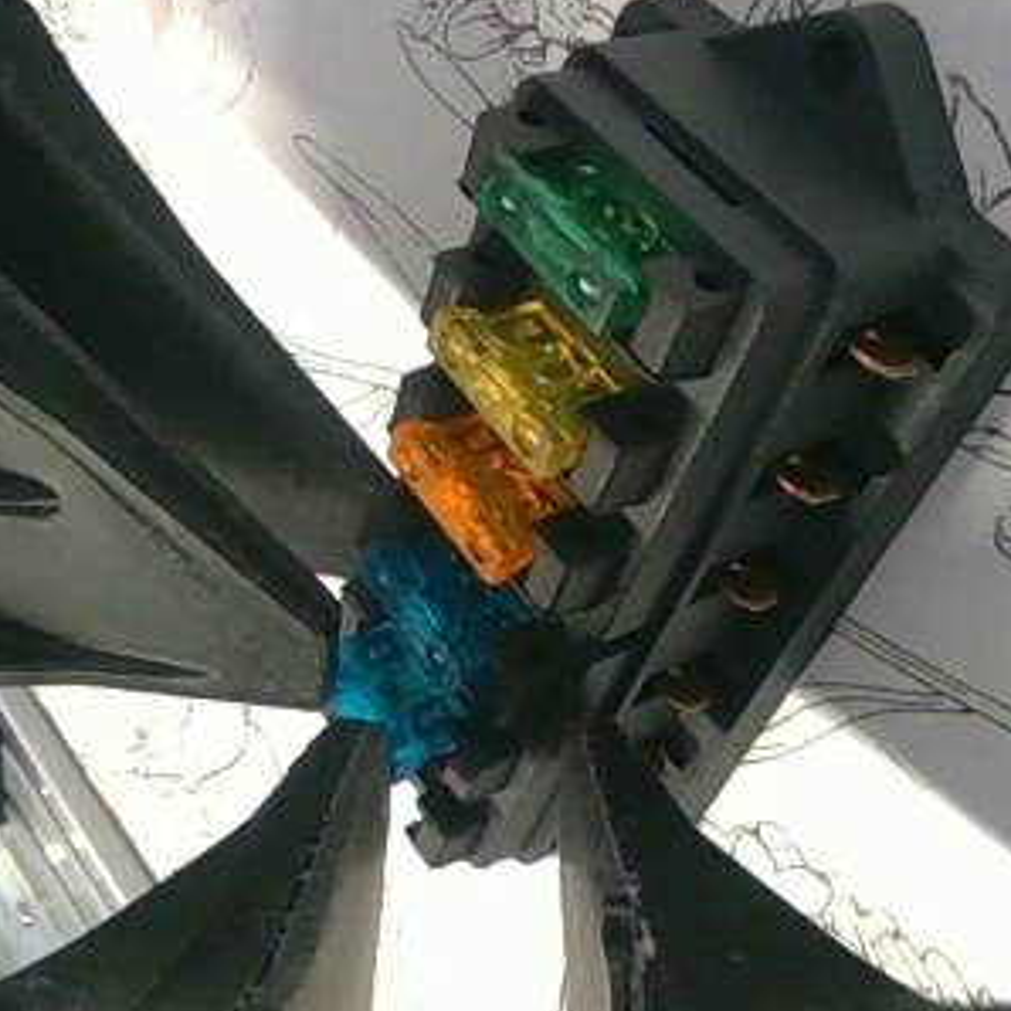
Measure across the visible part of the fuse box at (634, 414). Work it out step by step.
True size ~ 5.2 cm
Endpoints: (434, 275), (866, 575)
Size in pixels = sqrt((866 - 434)**2 + (575 - 275)**2) = 526 px
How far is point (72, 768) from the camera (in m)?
0.40
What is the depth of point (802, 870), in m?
0.16
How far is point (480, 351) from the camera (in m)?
0.12
